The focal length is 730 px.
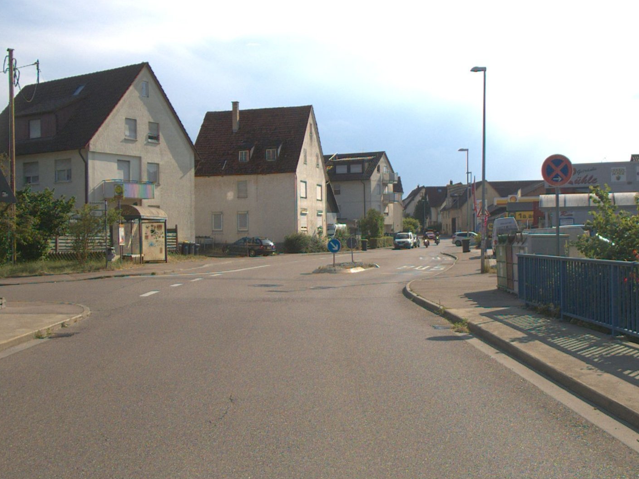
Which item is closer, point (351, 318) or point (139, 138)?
point (351, 318)

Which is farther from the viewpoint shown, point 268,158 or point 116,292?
point 268,158

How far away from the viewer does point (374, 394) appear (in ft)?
22.4

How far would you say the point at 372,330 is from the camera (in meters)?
11.3

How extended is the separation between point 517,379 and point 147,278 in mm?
20346

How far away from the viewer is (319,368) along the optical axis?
8.10 meters

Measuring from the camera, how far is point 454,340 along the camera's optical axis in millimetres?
10336

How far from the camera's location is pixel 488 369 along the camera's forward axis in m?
8.19

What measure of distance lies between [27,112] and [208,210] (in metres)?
20.3

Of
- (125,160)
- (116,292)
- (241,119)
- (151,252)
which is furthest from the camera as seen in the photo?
(241,119)

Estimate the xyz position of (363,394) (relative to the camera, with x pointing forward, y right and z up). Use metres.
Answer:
(7.03, 0.42, -1.41)

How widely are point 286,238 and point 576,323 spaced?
5039cm

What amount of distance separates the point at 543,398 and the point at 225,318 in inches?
284

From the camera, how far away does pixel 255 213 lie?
210ft

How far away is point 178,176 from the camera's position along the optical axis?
50437 millimetres

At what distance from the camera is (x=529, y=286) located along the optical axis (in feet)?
46.1

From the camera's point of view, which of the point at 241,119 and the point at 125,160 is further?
the point at 241,119

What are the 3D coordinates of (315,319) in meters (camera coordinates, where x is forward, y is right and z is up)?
(12.78, -0.06, -1.32)

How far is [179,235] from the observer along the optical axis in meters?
50.5

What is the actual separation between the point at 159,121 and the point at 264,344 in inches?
1630

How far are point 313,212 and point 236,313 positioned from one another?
54420 millimetres

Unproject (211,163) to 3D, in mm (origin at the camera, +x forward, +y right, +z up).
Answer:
(65294, -9634, 6440)

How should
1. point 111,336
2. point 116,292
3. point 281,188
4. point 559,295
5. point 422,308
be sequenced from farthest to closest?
1. point 281,188
2. point 116,292
3. point 422,308
4. point 559,295
5. point 111,336
